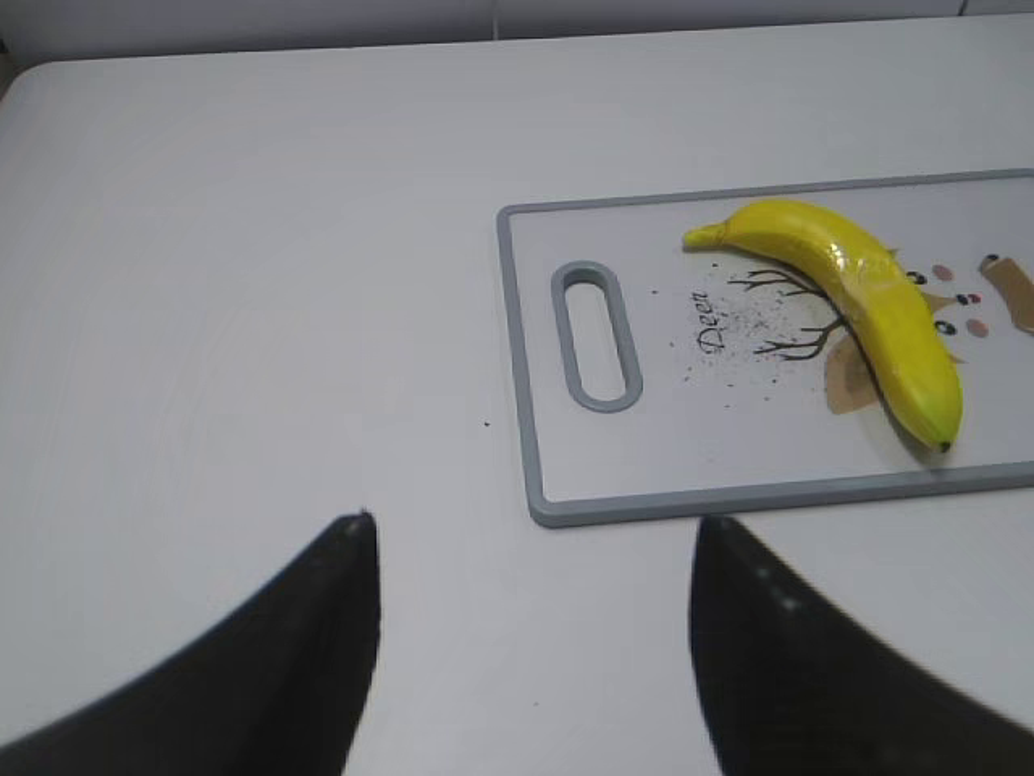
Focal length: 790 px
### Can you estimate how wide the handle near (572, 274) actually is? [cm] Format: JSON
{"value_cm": 4.0}

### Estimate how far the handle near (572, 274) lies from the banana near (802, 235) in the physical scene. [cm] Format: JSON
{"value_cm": 13.2}

